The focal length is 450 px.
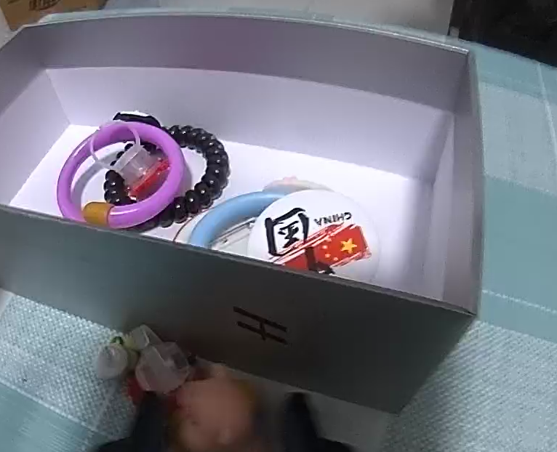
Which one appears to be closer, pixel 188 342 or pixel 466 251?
pixel 466 251

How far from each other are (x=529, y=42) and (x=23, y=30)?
1.344ft

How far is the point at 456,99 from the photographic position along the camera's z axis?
141 mm

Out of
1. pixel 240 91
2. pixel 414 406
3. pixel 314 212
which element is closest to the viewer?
pixel 414 406

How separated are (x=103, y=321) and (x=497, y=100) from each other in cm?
21.3

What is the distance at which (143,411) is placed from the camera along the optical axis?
9.8 centimetres

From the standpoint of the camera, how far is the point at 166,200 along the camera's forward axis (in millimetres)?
155

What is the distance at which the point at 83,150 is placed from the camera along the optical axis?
169mm

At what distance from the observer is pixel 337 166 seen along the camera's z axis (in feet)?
0.589

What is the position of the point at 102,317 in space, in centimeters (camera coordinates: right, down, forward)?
(-5.5, 2.8, 13.1)

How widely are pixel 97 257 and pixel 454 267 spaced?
8.1 cm

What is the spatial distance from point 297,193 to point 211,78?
5.8cm

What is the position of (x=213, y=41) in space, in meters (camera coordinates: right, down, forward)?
(-0.022, -0.068, 0.153)

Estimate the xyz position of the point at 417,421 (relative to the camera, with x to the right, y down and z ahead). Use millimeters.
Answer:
(42, 56, 118)

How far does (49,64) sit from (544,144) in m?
0.235

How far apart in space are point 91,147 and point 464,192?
137mm

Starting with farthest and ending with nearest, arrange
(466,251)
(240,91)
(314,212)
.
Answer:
(240,91)
(314,212)
(466,251)

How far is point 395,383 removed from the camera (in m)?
0.102

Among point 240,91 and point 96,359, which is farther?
point 240,91

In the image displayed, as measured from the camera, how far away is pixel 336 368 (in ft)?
0.347

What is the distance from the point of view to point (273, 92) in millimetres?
164

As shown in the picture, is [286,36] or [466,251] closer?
[466,251]

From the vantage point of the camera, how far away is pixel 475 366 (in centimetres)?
12.8
